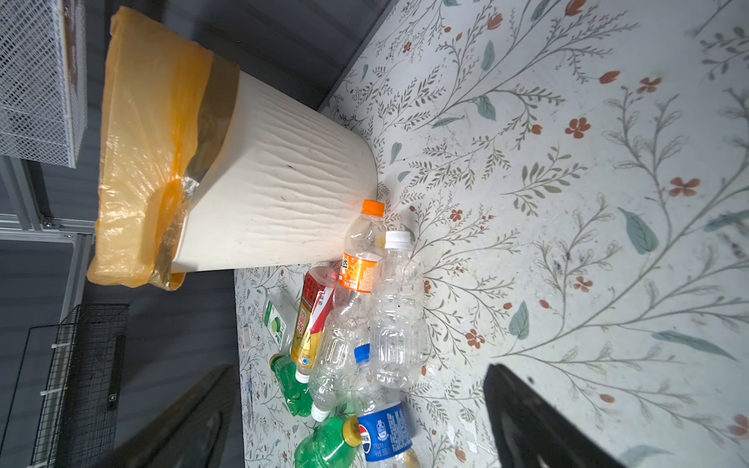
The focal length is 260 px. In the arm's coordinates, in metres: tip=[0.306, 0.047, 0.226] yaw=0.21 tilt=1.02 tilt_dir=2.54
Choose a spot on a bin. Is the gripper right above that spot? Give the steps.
Bin: pixel (238, 181)
Spot straight below the gripper: (536, 320)
Offset right in the picture ≈ -0.182 m
Offset up in the picture ≈ 0.124 m
Picture right, in the arm's axes = (cos(yaw), sin(yaw)) = (cos(0.21), sin(0.21)) = (0.978, 0.208)
Picture up, in the arm's axes = (-sin(yaw), cos(yaw)) = (-0.208, 0.978)
Move = offset right × picture right + offset up × picture up = -0.182 × (0.978, 0.208) + 0.124 × (-0.208, 0.978) = (-0.204, 0.083) m
Goal = tip + move = (0.306, 0.047) + (-0.204, 0.083) = (0.102, 0.130) m
Length of the move = √((-0.204)² + 0.083²) = 0.220 m
Lined up (within 0.02 m)? 0.220 ≥ 0.02, so no
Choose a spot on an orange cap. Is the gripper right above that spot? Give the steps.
Orange cap: pixel (373, 208)
Spot straight below the gripper: (536, 320)
Offset right in the picture ≈ -0.163 m
Offset up in the picture ≈ 0.124 m
Picture right, in the arm's axes = (cos(yaw), sin(yaw)) = (cos(0.21), sin(0.21)) = (0.978, 0.208)
Picture up, in the arm's axes = (-sin(yaw), cos(yaw)) = (-0.208, 0.978)
Move = offset right × picture right + offset up × picture up = -0.163 × (0.978, 0.208) + 0.124 × (-0.208, 0.978) = (-0.185, 0.087) m
Goal = tip + move = (0.306, 0.047) + (-0.185, 0.087) = (0.121, 0.134) m
Length of the move = √((-0.185)² + 0.087²) = 0.204 m
Lined up (within 0.02 m)? 0.204 ≥ 0.02, so no
